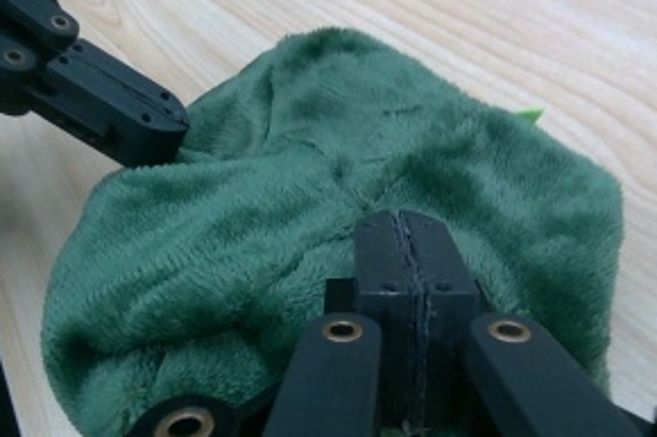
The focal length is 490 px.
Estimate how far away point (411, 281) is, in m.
0.083
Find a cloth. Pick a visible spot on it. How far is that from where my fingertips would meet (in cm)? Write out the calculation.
Where the fingertips would meet: at (393, 247), depth ≈ 11.2 cm
Cloth: at (329, 164), depth ≈ 13.3 cm
Ahead = object depth - fingertip depth = 13.3 - 11.2 = 2.1 cm
Right of the fingertips ≈ -1.6 cm
Down from the fingertips ≈ -2.1 cm
Straight-line distance = sqrt(ahead^2 + right^2 + down^2) = sqrt(2.1^2 + (-1.6)^2 + (-2.1)^2) = 3.4 cm
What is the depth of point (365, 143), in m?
0.137
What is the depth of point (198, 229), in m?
0.112
